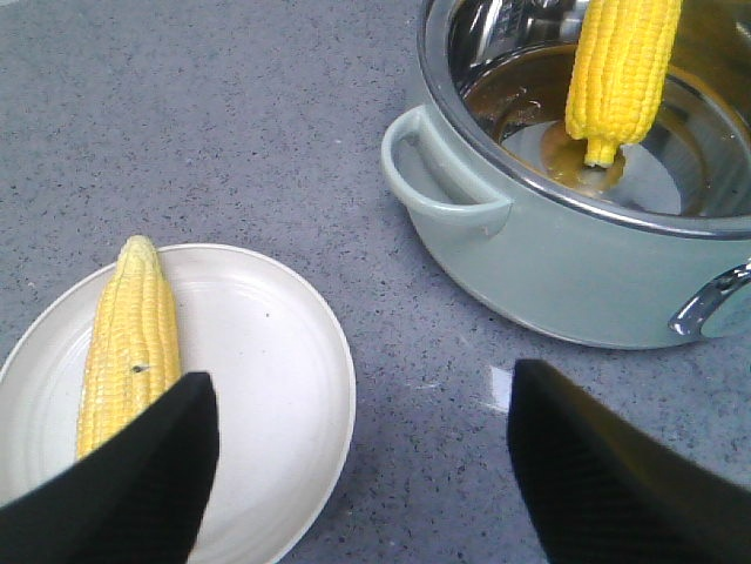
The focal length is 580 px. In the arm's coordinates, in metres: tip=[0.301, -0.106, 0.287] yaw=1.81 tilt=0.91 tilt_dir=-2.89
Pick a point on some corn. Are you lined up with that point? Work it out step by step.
Corn: pixel (134, 355)
Where the gripper would land if lowered straight down: (360, 526)
Error right in the picture: about -0.117 m
Error up in the picture: about 0.075 m
Picture right, in the arm's axes = (cos(yaw), sin(yaw)) = (cos(1.81), sin(1.81)) = (-0.237, 0.972)
Picture up, in the arm's axes = (-sin(yaw), cos(yaw)) = (-0.972, -0.237)
Move = error right * picture right + error up * picture up = -0.117 * (-0.237, 0.972) + 0.075 * (-0.972, -0.237) = (-0.045, -0.131) m
New position = tip + move = (0.301, -0.106) + (-0.045, -0.131) = (0.256, -0.237) m
Distance to move = sqrt((-0.045)^2 + (-0.131)^2) = 0.139 m
Lined up (within 0.02 m)? 0.139 >= 0.02, so no
